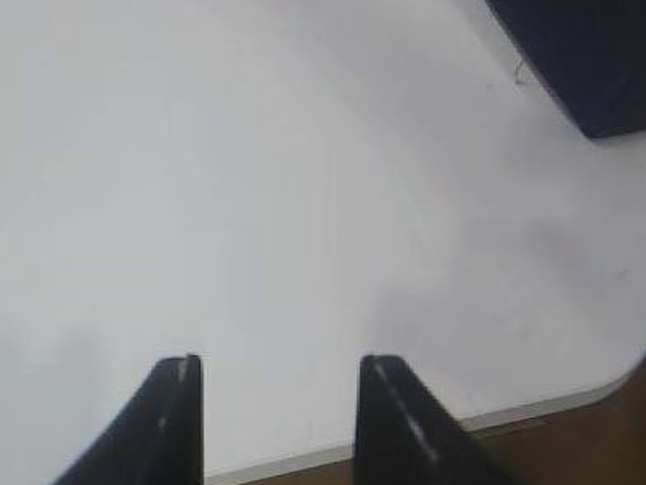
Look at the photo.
- distance camera to the spot at 119,101 (cm): 45
- the spot at 308,304 depth (from camera) (cm): 37
- depth of the spot at 327,421 (cm): 34
- the spot at 120,160 ↔ the spot at 30,456 distance (cm): 16
- depth reading for the spot at 227,298 (cm): 38
- straight-line distance the spot at 227,298 to the spot at 327,421 (cm): 7
- distance camera to the spot at 30,456 (cm): 34
